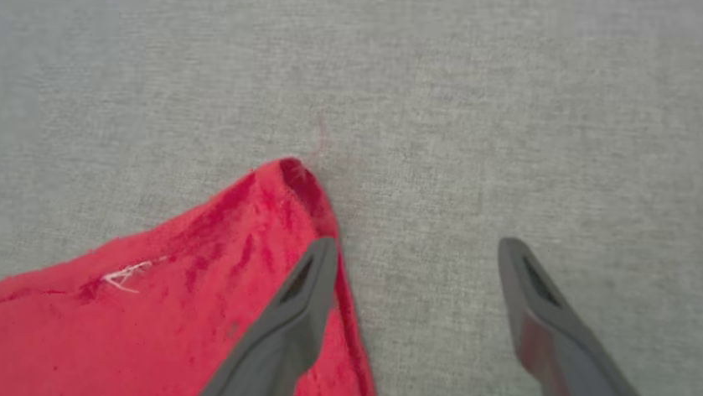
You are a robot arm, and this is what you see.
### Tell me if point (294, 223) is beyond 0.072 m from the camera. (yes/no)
Yes.

